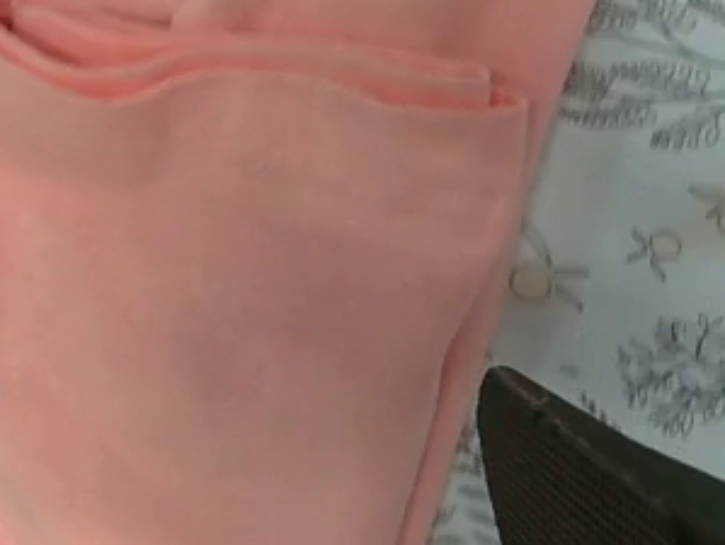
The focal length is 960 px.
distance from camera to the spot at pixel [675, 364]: 20.2 cm
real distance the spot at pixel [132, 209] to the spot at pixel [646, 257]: 11.4 cm
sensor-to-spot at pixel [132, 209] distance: 22.2 cm
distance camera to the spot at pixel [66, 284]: 22.8 cm
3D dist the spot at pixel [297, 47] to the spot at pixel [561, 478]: 10.9 cm
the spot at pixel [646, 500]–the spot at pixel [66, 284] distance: 16.7 cm
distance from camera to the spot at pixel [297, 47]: 19.2 cm
